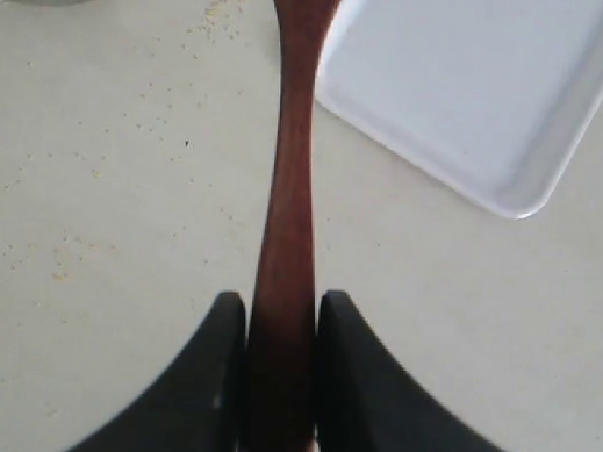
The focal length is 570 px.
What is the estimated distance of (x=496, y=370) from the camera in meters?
0.40

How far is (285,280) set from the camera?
0.10 metres

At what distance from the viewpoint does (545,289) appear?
1.342 ft

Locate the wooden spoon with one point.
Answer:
(288, 159)

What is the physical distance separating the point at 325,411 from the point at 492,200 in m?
0.32

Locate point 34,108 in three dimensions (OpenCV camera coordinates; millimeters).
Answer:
(-164, -72, 344)

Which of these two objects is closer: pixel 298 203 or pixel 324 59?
pixel 298 203

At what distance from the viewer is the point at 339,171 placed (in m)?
0.38

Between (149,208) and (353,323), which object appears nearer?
(353,323)

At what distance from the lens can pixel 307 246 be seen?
4.10 inches

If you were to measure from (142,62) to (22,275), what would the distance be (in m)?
0.15

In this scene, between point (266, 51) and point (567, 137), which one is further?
point (567, 137)

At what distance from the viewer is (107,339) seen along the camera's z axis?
35.8 centimetres

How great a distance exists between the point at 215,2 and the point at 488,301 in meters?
0.27

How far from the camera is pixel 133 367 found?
361 millimetres

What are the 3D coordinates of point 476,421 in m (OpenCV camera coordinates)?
(0.117, 0.130, 0.402)

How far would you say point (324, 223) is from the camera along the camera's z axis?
38.0 cm

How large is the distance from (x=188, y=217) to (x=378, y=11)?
0.19 meters
